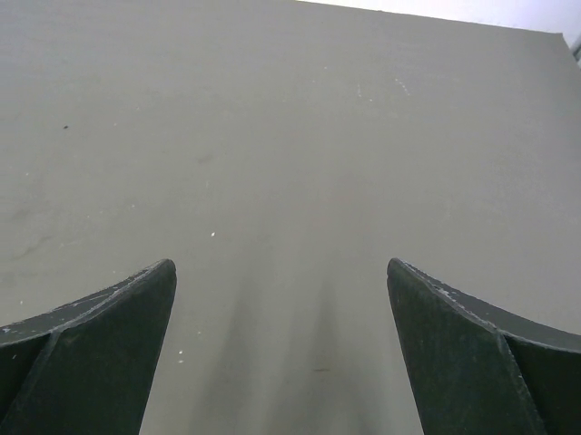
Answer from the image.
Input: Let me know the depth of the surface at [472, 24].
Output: 18 inches
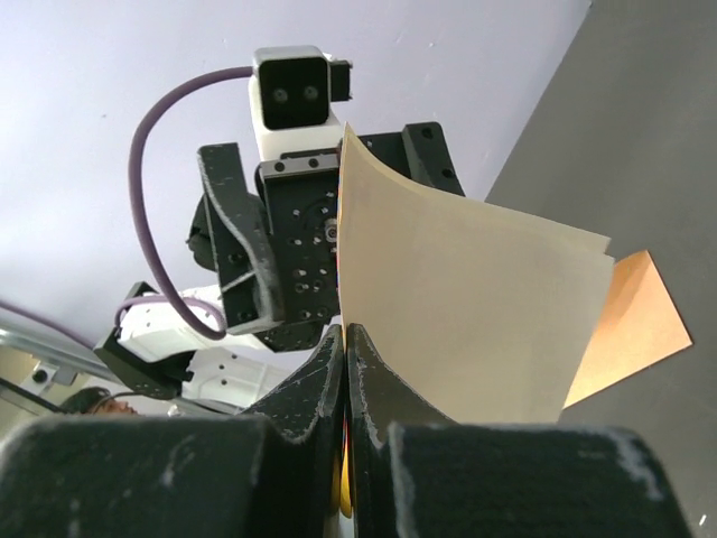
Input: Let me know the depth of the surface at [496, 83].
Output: 32 inches
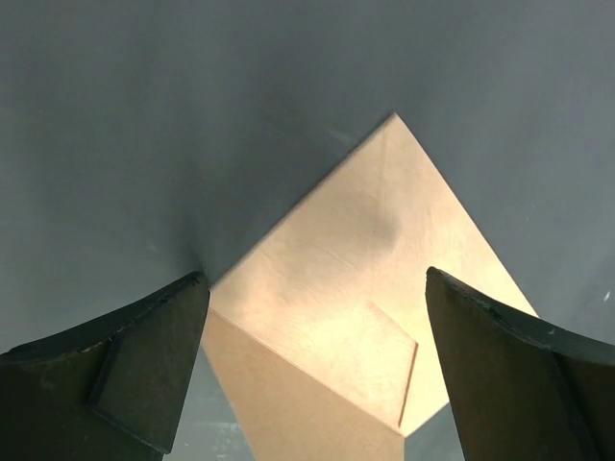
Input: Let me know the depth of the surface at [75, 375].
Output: 3 inches
